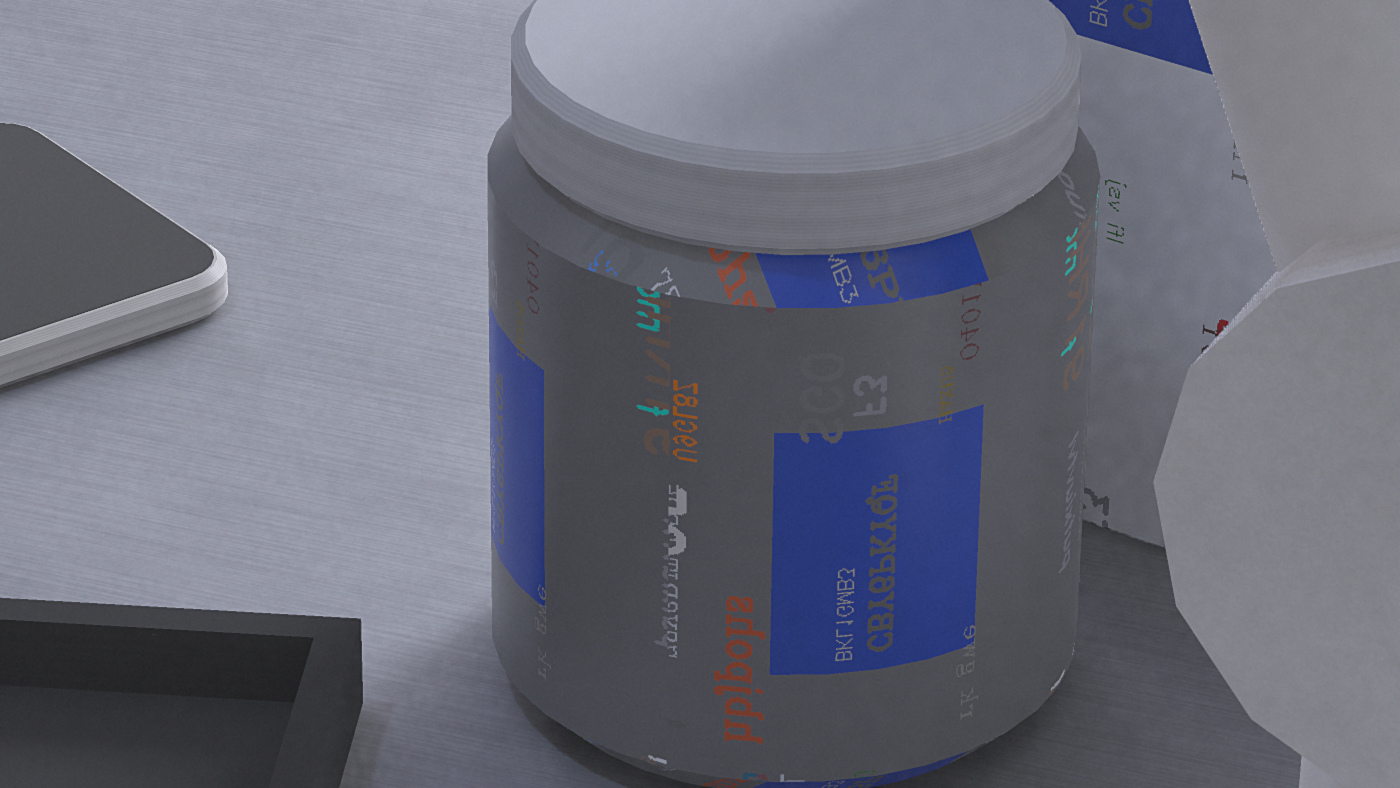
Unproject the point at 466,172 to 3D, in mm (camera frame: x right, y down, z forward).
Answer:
(-40, -38, 903)

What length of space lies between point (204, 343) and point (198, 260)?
16 mm

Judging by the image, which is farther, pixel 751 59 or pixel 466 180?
pixel 466 180

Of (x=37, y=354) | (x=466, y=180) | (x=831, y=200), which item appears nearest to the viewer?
(x=831, y=200)

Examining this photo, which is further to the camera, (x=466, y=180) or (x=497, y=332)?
(x=466, y=180)

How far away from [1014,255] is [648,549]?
64 millimetres

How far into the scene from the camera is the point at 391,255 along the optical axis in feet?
2.874

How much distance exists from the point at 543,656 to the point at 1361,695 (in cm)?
18.3

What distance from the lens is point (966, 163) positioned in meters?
0.692

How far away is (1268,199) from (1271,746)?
184mm

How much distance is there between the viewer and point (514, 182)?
28.20 inches

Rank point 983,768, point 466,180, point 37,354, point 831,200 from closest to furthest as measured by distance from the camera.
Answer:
point 831,200 → point 983,768 → point 37,354 → point 466,180

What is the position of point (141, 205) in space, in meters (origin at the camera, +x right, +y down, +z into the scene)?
(-0.092, -0.031, 0.873)

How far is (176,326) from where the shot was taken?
851mm

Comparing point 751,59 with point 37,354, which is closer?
point 751,59

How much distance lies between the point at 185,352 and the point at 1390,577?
0.318 metres

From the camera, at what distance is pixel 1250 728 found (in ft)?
2.463

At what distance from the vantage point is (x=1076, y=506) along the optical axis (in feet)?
2.428

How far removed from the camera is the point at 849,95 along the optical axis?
701mm

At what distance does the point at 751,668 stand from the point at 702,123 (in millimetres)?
77

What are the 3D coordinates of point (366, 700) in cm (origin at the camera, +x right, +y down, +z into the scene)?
(-4.8, 4.4, 75.5)

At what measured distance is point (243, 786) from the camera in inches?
28.71

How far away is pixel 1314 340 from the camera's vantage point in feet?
1.846
